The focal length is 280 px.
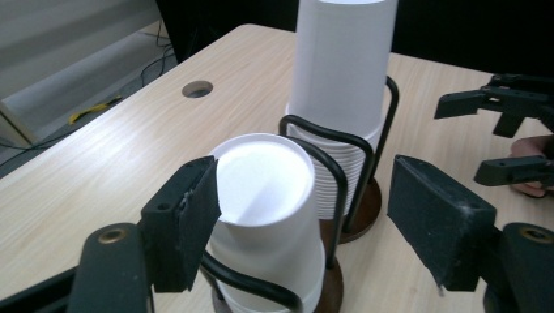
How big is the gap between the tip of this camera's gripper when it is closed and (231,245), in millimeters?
48

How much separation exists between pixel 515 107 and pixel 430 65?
248 mm

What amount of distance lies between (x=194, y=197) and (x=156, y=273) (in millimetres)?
20

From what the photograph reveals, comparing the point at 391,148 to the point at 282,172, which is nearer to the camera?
the point at 282,172

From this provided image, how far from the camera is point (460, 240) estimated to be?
2.60 inches

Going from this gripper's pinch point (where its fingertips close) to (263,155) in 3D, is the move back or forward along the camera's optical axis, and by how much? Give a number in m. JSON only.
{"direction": "forward", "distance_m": 0.034}

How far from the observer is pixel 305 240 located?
14.1cm

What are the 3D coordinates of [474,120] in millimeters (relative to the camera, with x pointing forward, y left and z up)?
(369, -259, 48)

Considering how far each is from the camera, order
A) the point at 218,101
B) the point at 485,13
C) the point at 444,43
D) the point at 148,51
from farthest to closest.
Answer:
the point at 148,51 > the point at 444,43 > the point at 485,13 > the point at 218,101

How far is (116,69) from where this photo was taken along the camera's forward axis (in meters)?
1.697

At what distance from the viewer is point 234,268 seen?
0.141 metres

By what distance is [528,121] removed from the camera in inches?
14.37

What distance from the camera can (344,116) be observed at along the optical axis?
0.184 meters

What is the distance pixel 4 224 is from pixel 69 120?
4.843 ft

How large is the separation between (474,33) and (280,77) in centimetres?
50.4

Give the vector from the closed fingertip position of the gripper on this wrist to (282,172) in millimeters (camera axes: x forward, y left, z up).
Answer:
(27, 7, 0)

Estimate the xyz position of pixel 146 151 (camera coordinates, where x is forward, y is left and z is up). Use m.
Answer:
(0.358, 0.165, 0.006)

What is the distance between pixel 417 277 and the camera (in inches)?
9.45

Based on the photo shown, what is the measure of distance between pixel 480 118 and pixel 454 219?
38.6cm

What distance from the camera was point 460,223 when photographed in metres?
0.065

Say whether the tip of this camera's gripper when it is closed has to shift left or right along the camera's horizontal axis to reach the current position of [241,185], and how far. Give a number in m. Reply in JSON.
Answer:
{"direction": "left", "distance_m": 0.027}

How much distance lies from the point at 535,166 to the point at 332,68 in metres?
0.163

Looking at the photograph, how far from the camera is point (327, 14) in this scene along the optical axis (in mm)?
147

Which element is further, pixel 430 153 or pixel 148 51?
pixel 148 51

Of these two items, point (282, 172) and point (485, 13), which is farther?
point (485, 13)

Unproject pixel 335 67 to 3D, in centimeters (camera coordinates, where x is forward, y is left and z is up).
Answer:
(16.3, -3.3, 5.2)

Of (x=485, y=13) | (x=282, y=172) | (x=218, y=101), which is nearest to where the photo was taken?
(x=282, y=172)
